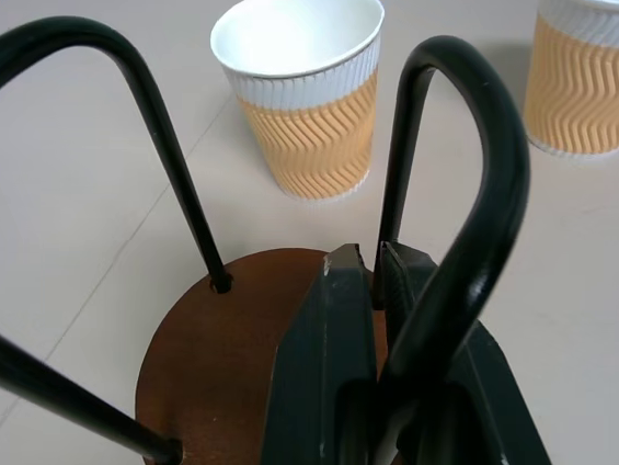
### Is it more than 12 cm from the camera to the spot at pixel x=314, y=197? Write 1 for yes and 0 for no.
1

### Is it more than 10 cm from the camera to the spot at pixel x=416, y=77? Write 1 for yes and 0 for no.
0

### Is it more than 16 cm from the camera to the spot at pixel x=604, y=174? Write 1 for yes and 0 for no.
1

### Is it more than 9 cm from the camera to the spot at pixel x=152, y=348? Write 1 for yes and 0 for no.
1

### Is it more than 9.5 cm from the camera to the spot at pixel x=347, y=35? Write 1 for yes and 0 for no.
1

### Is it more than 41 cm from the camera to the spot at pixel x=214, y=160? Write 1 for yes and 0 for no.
0

